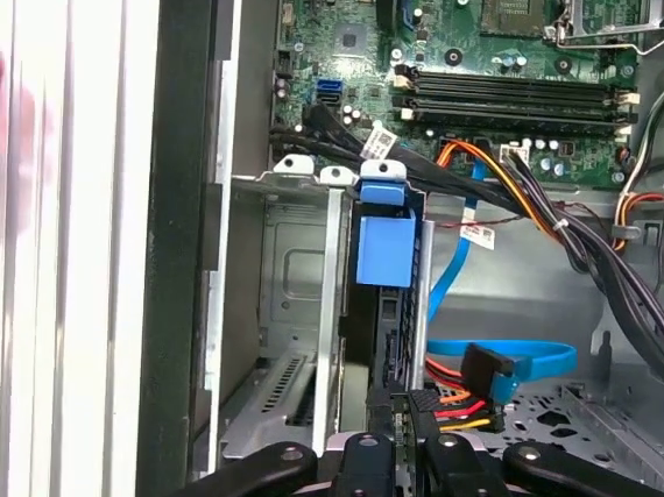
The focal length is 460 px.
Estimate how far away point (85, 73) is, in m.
0.337
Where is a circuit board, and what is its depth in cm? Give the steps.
Pixel: (446, 30)
Endpoints: (278, 35), (635, 70)
Span in pixels = sqrt((635 - 278)**2 + (70 - 35)**2) = 359 px
Physical span ~ 24.4 cm
Distance from the camera = focal length * physical span / span in pixels = 460 * 24.4 / 359 = 31.3 cm
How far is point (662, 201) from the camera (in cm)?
26.7
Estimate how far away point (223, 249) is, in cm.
16.9
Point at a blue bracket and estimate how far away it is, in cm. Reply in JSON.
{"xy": [387, 239], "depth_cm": 17.8}
